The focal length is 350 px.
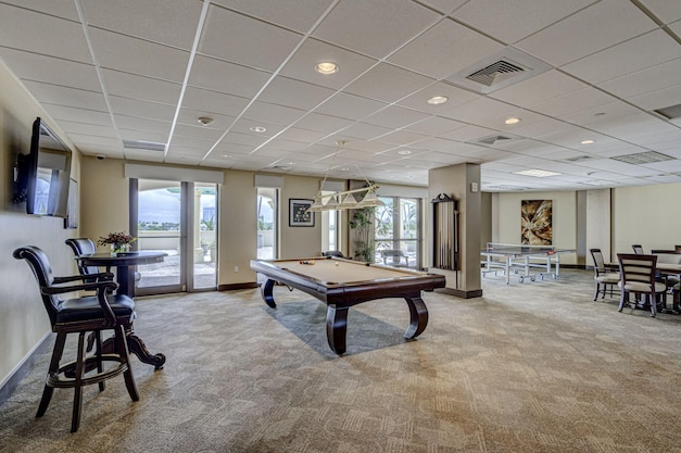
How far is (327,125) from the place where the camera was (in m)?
4.17

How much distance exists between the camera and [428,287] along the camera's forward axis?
12.5 feet

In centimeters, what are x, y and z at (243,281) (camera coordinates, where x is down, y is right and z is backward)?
(117, -204, -730)

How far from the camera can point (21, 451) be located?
6.60ft

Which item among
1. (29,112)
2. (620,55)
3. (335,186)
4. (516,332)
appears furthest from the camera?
(335,186)

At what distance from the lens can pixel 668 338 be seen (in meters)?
4.13

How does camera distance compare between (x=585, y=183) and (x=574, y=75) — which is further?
(x=585, y=183)

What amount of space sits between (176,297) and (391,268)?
4154 mm

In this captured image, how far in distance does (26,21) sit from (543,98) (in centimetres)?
399

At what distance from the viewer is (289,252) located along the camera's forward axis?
780 centimetres

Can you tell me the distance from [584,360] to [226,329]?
157 inches

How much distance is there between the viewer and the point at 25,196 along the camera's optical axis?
295cm

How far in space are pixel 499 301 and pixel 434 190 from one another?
2.47 metres

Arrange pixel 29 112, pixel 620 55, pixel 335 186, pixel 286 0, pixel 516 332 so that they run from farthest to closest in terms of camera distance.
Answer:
pixel 335 186 → pixel 516 332 → pixel 29 112 → pixel 620 55 → pixel 286 0

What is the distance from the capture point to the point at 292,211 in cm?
785

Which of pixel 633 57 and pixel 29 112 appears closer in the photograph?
pixel 633 57

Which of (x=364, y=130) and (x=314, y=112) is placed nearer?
(x=314, y=112)

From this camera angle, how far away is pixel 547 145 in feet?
16.7

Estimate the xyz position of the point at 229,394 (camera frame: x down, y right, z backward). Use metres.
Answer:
(1.32, -0.87, -2.71)

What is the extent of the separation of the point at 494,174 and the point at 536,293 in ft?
9.08

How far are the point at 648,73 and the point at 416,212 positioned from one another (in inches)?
297

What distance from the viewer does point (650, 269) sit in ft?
17.1

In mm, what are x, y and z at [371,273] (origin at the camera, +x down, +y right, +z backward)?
(603, 407, -4472)
